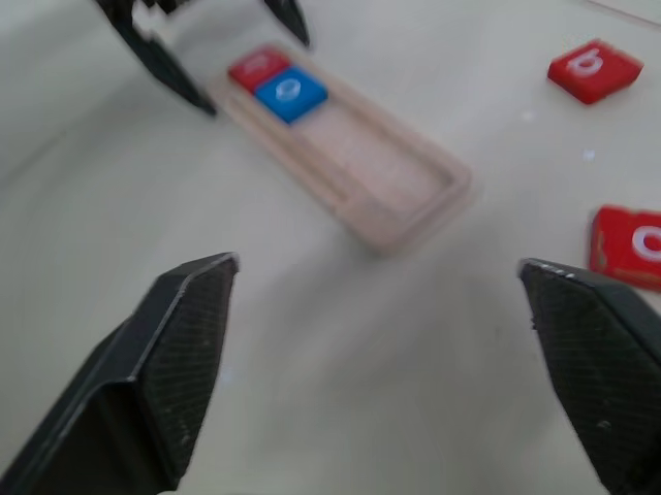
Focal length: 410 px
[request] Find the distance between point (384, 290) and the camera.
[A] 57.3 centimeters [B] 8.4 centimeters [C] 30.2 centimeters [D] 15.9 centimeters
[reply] D
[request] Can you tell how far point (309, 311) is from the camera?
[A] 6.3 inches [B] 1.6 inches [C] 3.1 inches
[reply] A
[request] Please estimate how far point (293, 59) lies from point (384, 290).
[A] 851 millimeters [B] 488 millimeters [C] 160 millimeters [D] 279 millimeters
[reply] C
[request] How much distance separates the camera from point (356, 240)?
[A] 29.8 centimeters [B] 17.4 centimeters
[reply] B
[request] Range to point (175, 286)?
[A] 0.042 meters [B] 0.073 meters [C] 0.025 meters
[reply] B
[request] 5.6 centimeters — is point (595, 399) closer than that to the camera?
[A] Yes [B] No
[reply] B
